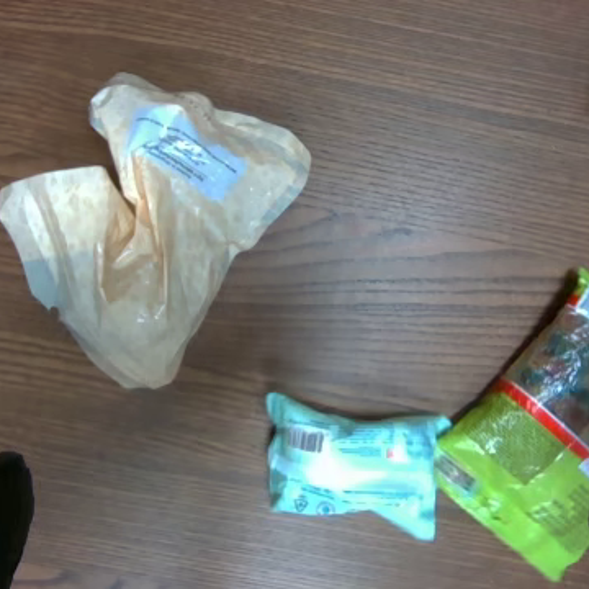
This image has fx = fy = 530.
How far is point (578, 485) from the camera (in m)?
0.366
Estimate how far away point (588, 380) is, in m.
0.362
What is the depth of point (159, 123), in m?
0.303
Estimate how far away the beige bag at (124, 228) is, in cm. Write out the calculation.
Physical size: about 15.9 cm
Edges: (62, 320), (210, 104)
Size in pixels = sqrt((210 - 62)^2 + (320 - 104)^2) = 262 px
Distance = focal length * physical size / size in pixels = 530 * 15.9 / 262 = 32.2 cm
